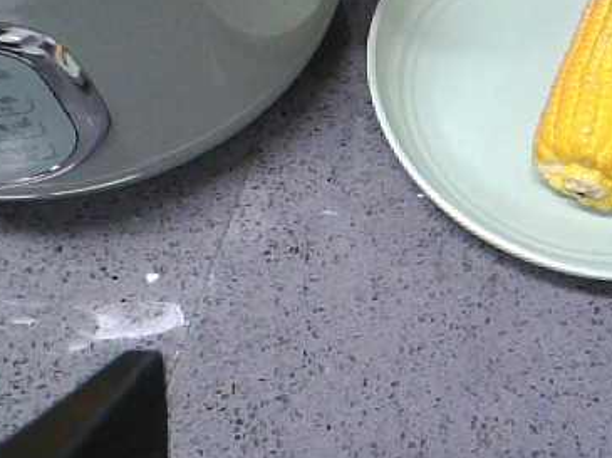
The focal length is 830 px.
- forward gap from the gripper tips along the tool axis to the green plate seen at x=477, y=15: 11.1 in
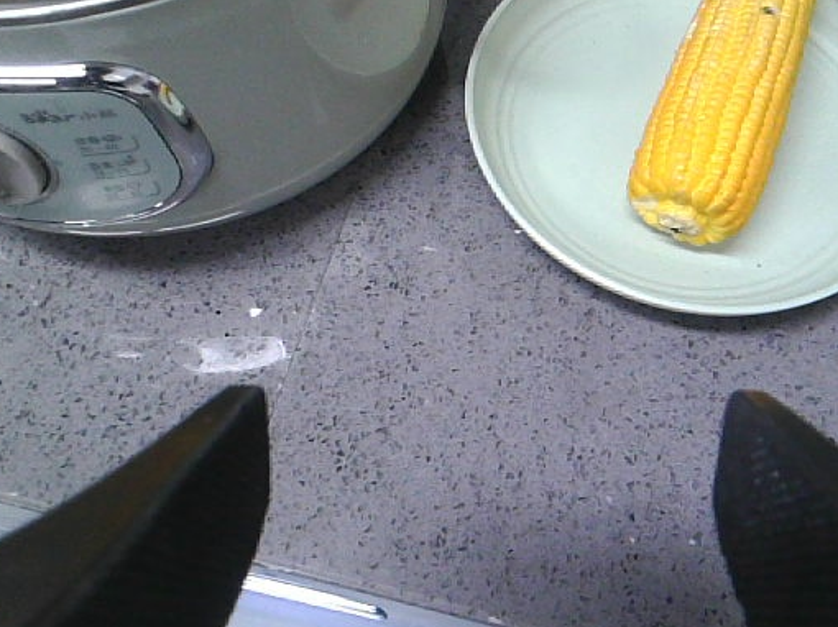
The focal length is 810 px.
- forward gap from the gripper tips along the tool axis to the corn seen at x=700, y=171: 7.6 in
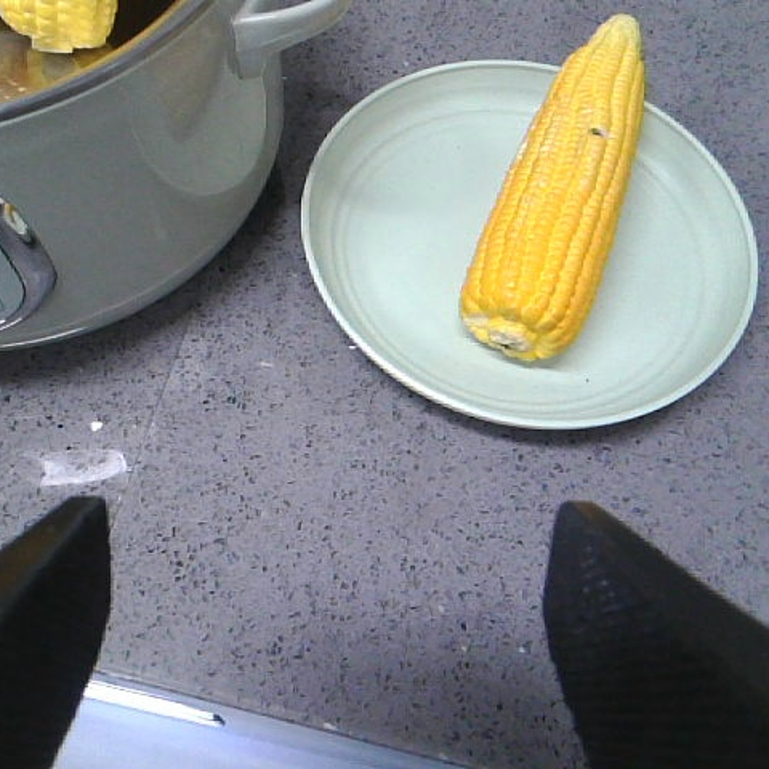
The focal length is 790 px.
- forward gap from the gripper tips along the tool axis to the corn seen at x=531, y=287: 7.6 in
